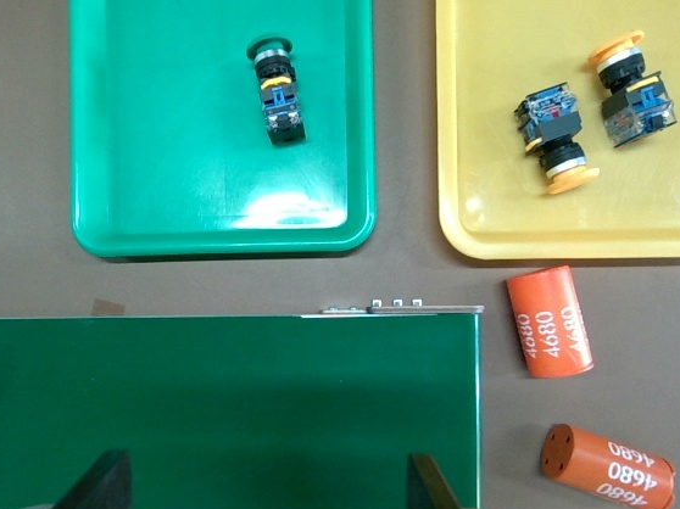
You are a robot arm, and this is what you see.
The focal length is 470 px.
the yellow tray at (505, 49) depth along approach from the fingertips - 25.6 centimeters
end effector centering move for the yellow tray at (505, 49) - Right 18.2 centimeters; up 23.7 centimeters
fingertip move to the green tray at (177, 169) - Left 9.7 centimeters; up 13.9 centimeters; forward 26.5 centimeters
